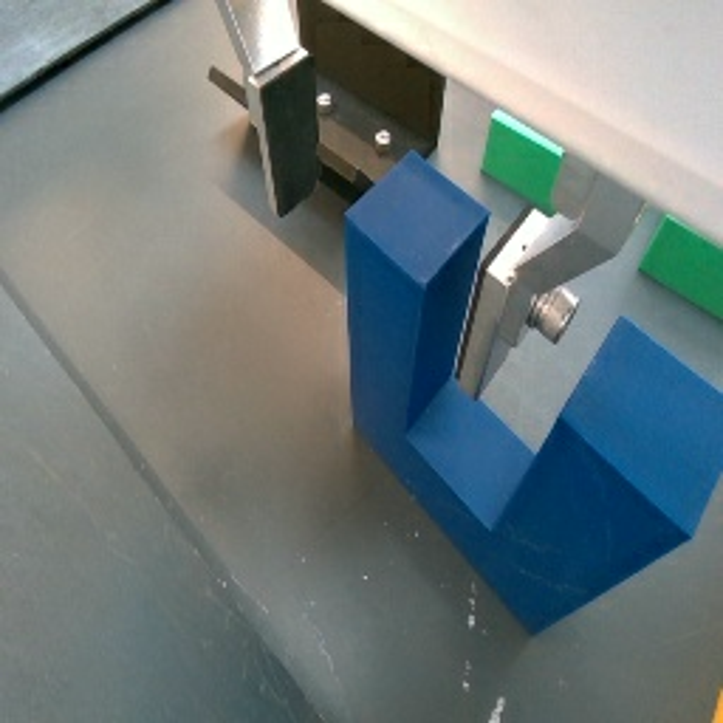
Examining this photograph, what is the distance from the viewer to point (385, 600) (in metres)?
0.178

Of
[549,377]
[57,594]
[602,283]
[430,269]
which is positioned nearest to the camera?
[430,269]

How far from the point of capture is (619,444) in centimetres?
9.5

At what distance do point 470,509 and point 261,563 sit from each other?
0.291 feet

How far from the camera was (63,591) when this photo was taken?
0.466 ft

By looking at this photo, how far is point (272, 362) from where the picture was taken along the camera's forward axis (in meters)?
0.227

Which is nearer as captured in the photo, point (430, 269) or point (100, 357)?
point (430, 269)

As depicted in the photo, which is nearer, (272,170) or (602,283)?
(272,170)

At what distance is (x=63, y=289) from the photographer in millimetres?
251

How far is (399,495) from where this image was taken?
0.642ft

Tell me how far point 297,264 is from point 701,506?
0.204 meters

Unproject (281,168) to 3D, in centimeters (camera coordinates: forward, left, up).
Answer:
(14.5, 2.4, 4.8)

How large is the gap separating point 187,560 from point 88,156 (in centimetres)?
23.7

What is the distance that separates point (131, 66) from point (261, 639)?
33.9 centimetres

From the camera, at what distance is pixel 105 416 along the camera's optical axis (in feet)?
0.710

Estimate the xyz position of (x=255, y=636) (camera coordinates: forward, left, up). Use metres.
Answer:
(0.163, 0.036, -0.077)

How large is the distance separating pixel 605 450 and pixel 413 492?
10.6 cm

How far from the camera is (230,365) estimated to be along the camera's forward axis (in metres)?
0.226

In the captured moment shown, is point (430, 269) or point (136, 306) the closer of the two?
point (430, 269)

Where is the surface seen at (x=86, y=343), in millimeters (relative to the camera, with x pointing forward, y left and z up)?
(235, 144, 7)

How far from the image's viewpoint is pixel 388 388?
0.160 m

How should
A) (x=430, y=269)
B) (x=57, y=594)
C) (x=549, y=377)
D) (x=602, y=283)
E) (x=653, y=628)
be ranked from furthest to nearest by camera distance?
(x=602, y=283) → (x=549, y=377) → (x=653, y=628) → (x=57, y=594) → (x=430, y=269)

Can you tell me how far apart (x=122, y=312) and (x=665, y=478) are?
0.814 feet
